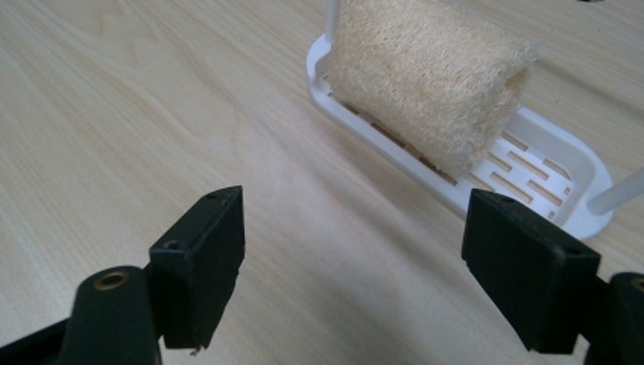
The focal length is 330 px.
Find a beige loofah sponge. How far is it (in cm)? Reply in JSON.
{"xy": [427, 66], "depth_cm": 12.6}
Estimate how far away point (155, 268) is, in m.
0.064
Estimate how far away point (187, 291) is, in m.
0.064
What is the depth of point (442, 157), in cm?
13.7
